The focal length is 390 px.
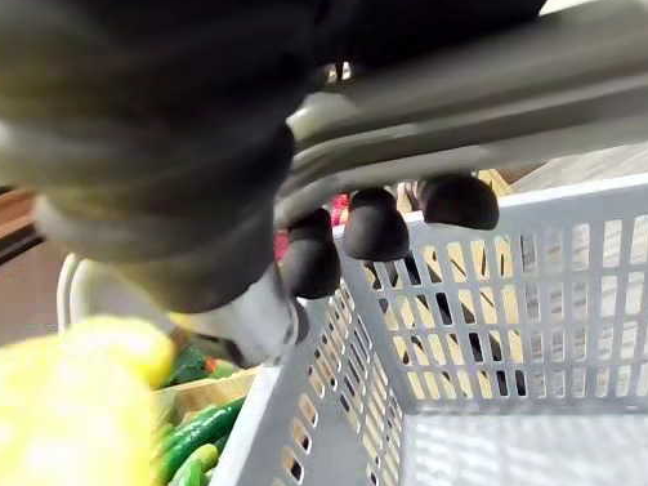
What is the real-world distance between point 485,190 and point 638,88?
0.140ft

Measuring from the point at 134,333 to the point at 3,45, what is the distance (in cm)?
9.1

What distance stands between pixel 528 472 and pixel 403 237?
0.882 ft

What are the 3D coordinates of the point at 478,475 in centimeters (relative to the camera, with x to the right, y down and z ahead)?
(11.7, 17.5, 30.4)

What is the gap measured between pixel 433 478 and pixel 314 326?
0.554ft

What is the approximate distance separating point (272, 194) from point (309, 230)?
0.052 metres

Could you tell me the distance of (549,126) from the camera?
0.081 meters

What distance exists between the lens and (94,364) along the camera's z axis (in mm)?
105

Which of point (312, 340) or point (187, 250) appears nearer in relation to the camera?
point (187, 250)

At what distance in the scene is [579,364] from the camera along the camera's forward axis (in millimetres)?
293

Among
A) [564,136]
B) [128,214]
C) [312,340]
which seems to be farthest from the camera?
[312,340]

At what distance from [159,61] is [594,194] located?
9.81 inches

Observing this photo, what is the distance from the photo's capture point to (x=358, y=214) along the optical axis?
12.7 centimetres

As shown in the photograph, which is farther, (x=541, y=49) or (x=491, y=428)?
(x=491, y=428)

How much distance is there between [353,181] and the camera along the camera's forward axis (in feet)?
0.332

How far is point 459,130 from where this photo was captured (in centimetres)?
8.3

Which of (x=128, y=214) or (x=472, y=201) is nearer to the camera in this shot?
(x=128, y=214)

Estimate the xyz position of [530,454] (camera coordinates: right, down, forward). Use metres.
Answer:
(0.155, 0.159, 0.304)

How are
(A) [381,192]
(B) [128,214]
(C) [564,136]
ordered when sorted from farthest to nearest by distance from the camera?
(A) [381,192] → (C) [564,136] → (B) [128,214]

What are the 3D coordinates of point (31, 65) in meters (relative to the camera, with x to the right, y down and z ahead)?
(-0.032, -0.019, 0.040)

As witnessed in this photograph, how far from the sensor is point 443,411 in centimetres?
34.7

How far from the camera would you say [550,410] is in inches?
12.65

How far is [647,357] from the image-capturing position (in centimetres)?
27.7
